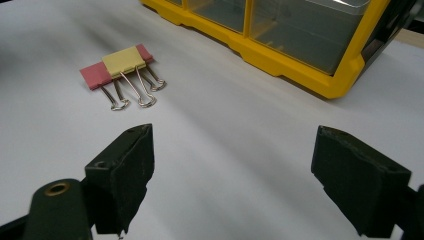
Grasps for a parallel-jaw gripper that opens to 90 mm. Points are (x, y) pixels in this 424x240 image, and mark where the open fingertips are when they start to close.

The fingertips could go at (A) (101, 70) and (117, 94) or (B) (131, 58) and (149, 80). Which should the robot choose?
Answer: B

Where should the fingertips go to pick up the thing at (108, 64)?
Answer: [[102, 83], [155, 65]]

